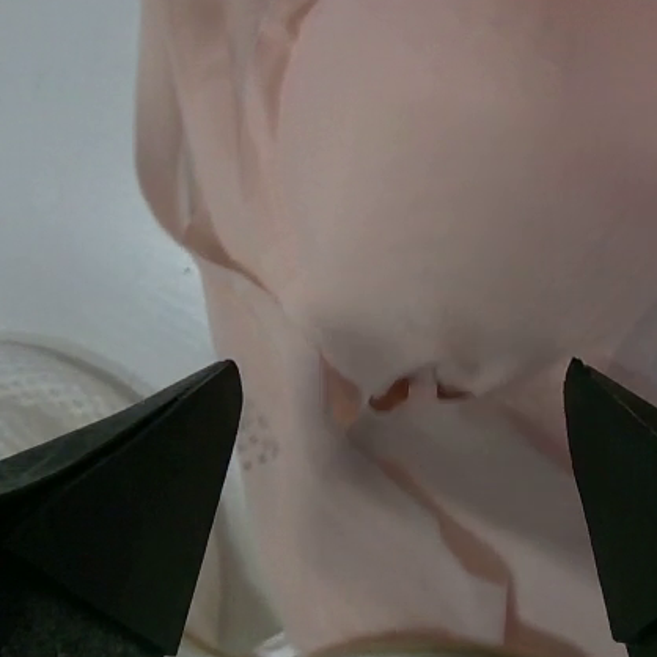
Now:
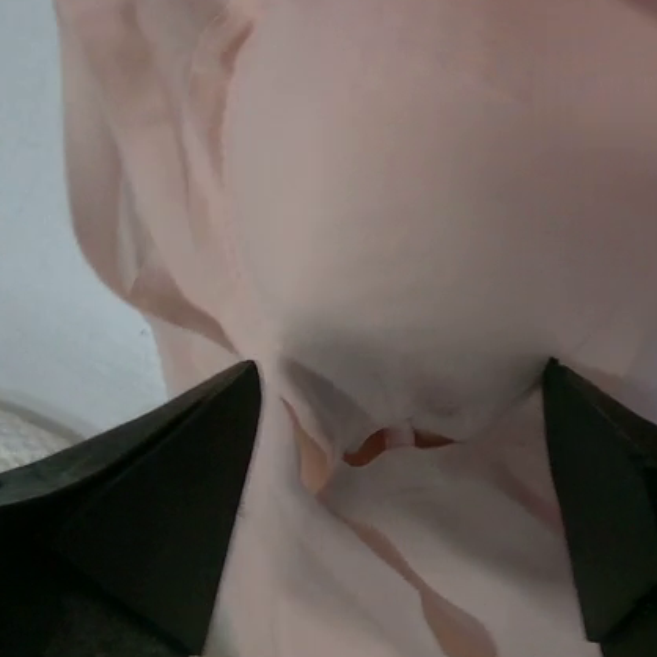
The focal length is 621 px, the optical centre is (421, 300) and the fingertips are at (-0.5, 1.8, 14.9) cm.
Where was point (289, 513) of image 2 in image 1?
[319, 442]
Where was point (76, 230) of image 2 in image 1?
[138, 172]
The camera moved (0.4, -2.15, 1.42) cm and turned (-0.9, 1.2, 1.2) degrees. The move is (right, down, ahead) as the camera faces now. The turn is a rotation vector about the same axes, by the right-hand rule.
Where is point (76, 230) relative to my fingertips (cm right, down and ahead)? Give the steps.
In image 1: (138, 172)
Lens distortion: small
Corrected for the turn = (138, 172) rotated by (0.9, -1.2, -1.2) degrees = (118, 167)
Parallax in y = 167 - 230 = -63 px
Pixels from centre = 167 - 300 = -133 px
Depth = (focal length * move down - pixels from centre * move ahead) / parallax = (621 * (-2.15) - (-133) * 1.42) / (-63) = (-1335.15 - (-188.86)) / (-63) = -1146.29 / (-63) = 18.2 cm
Right of the camera = (x - centre x) * depth / focal length = (76 - 421) * 18.2 / 621 = -10.1 cm
Down from the camera = (y - centre y) * depth / focal length = (230 - 300) * 18.2 / 621 = -2.1 cm
Offset = (right, down, depth) - fingertips = (-10.1, -2.1, 18.2) - (-0.5, 1.8, 14.9) = (-9.6, -3.9, 3.3) cm
Between the fingers? no
